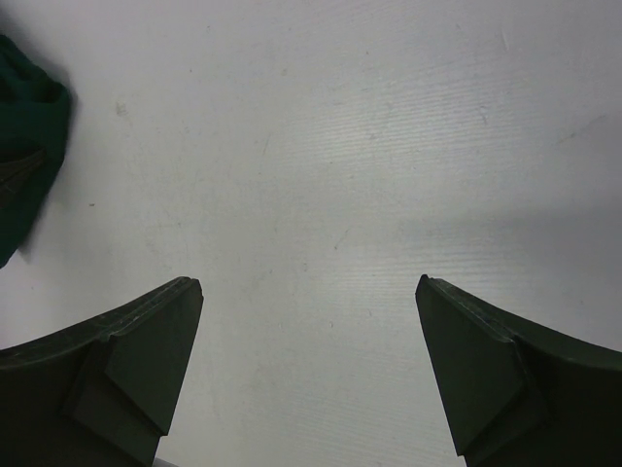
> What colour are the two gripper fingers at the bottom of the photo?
They are black or very dark grey.
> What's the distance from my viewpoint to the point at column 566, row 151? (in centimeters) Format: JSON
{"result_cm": 21.6}
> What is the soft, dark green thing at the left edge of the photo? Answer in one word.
Cloth
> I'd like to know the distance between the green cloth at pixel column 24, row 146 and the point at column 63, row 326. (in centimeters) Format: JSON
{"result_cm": 27.1}
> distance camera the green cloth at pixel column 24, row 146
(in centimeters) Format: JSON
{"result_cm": 42.0}
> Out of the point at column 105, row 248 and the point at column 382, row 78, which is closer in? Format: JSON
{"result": "point at column 382, row 78"}
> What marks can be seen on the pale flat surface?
It has small scratches and dark specks scattered across it.
